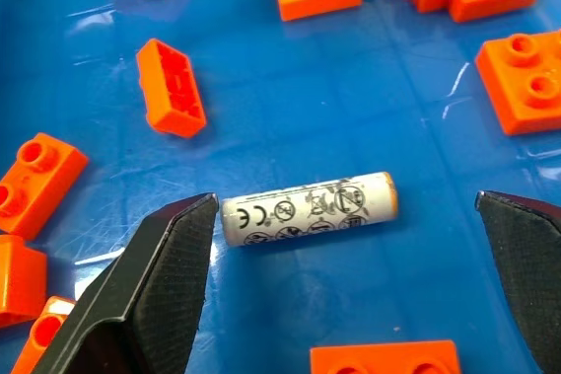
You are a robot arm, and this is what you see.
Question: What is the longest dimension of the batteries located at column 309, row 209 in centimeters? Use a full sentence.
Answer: In the real world, the longest dimension of the batteries located at column 309, row 209 is about 4.9 cm.

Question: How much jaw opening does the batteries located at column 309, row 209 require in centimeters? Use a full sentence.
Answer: Measured across, the batteries located at column 309, row 209 comes to 1.4 cm.

